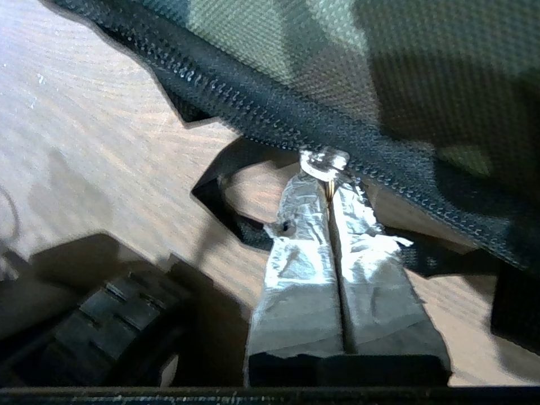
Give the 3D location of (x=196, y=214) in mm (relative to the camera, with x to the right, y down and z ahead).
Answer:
(-68, 11, 338)

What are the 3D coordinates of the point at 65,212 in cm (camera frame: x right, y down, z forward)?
(-24.3, 1.2, 44.4)

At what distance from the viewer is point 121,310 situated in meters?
0.292

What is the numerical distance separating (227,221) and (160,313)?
0.092 metres

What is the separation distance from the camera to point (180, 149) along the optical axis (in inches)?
12.58

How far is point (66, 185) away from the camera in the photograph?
423 mm

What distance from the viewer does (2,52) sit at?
39.3cm

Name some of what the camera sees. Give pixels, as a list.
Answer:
- black zipper band (248,107)

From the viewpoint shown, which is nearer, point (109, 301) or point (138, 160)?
point (109, 301)

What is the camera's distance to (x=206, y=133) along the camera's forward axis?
299 millimetres

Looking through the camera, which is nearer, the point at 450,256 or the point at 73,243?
the point at 450,256

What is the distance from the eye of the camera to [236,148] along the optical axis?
0.894 feet

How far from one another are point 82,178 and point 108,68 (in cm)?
13.2

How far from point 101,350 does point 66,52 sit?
26.8 centimetres

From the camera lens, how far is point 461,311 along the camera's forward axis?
0.244 meters

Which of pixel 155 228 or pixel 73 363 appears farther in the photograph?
pixel 155 228

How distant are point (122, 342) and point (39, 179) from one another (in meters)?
0.268

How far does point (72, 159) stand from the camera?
15.79 inches
